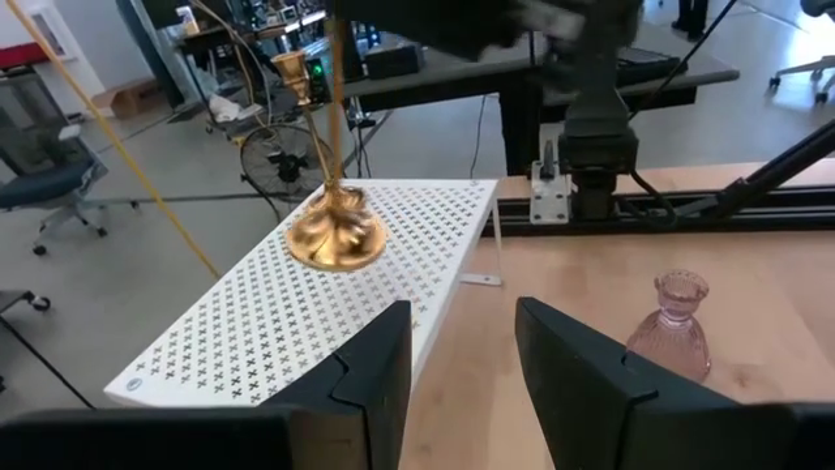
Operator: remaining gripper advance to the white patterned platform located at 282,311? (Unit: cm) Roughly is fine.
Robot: Roughly 20 centimetres ahead of the tips.
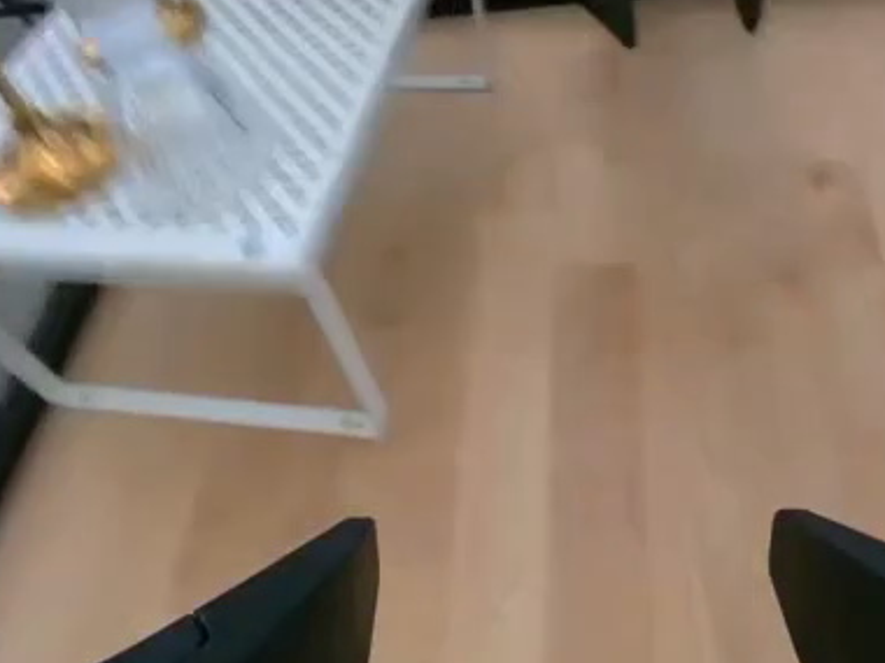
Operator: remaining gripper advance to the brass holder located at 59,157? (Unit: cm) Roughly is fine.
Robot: Roughly 25 centimetres ahead of the tips.
